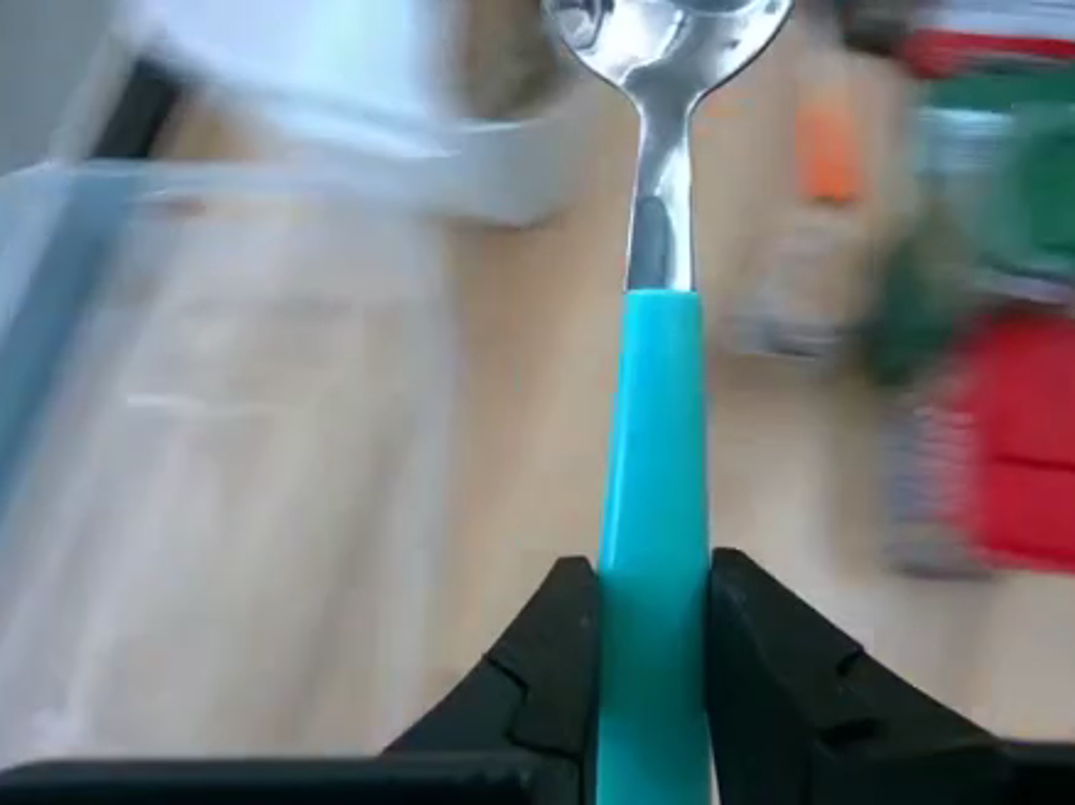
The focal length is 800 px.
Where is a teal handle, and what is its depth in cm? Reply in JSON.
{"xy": [654, 789], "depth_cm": 8.9}
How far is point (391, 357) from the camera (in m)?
0.30
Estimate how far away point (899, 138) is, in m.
0.30
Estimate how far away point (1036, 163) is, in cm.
25.9
